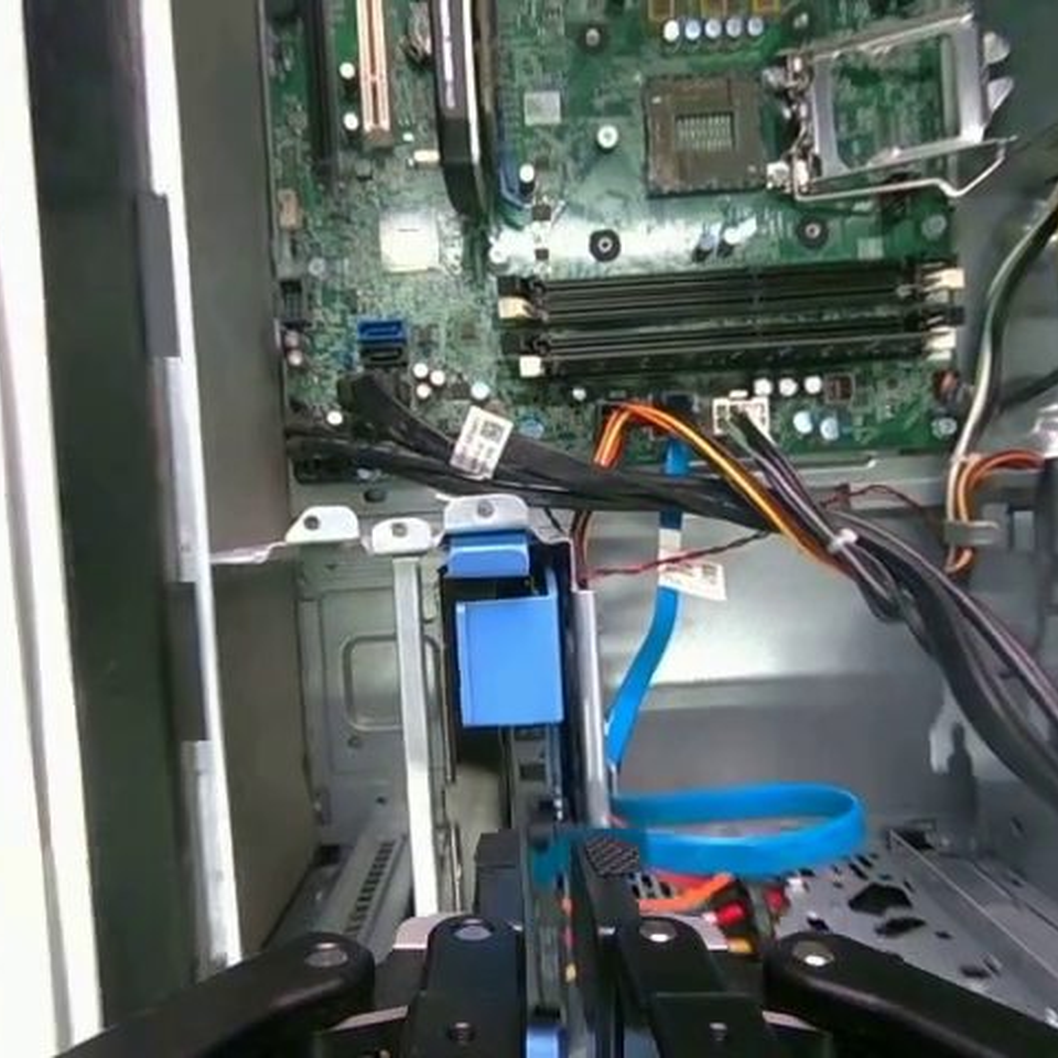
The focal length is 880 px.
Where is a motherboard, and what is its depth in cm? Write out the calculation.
Position in the image: (534, 221)
Endpoints: (274, 229), (951, 229)
Size in pixels = 951 - 274 = 677 px
Physical size ≈ 24.5 cm
Depth = focal length * physical size / size in pixels = 880 * 24.5 / 677 = 31.8 cm
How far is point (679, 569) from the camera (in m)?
0.275
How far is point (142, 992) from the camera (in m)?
0.170
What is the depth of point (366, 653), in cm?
33.8
